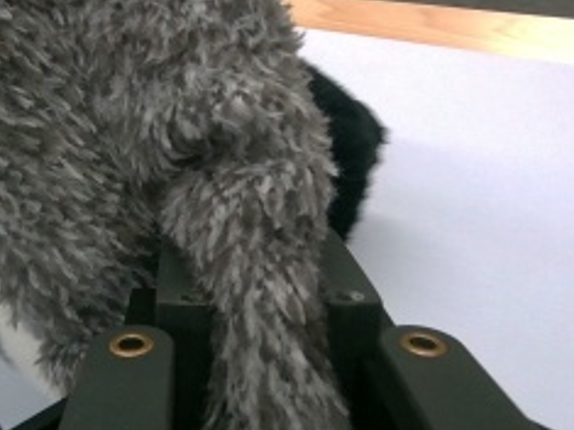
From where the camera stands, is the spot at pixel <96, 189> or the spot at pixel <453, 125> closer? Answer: the spot at pixel <96, 189>
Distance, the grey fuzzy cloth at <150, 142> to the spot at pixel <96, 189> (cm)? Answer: approx. 1.5 cm
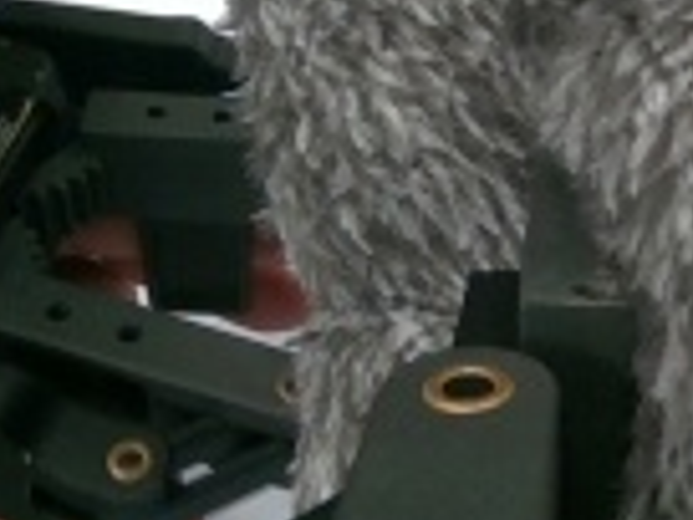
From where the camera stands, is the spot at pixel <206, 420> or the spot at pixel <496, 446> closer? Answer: the spot at pixel <496, 446>
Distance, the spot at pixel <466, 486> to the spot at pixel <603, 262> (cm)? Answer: approx. 2.3 cm
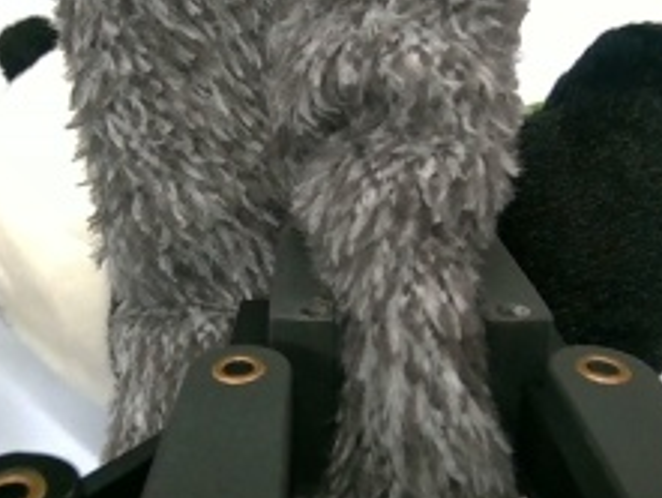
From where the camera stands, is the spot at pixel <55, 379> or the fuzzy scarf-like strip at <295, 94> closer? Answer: the fuzzy scarf-like strip at <295, 94>
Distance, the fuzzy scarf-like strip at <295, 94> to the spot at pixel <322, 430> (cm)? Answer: approx. 4.3 cm
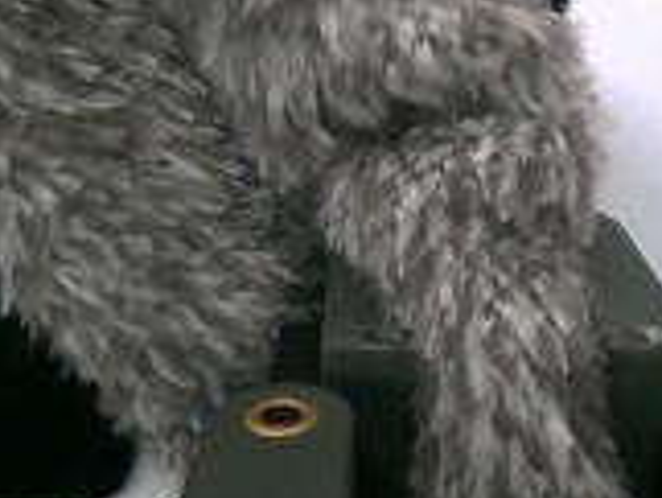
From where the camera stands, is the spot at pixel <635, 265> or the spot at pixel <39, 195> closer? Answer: the spot at pixel <635, 265>
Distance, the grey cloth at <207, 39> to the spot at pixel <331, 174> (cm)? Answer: approx. 1.9 cm
